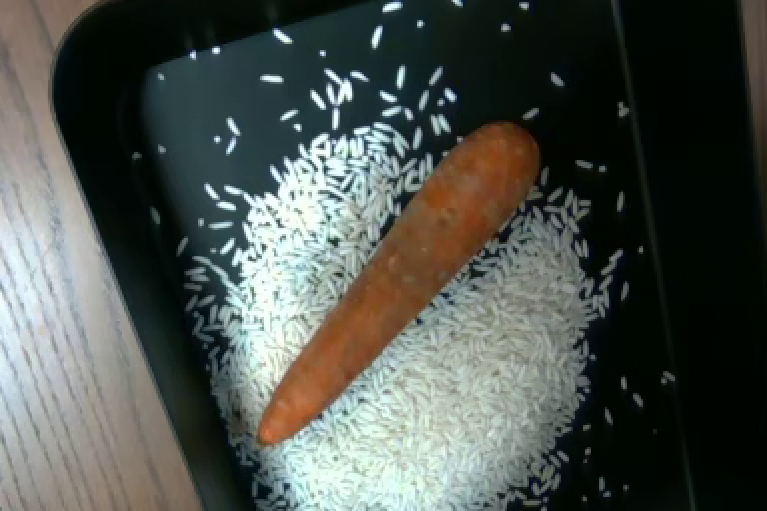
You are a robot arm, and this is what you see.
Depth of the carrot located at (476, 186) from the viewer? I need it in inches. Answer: about 7.6in
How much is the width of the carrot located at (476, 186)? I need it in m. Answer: about 0.022m
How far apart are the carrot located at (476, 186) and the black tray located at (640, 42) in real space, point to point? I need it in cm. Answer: about 8.0cm
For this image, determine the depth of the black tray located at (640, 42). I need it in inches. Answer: about 8.3in
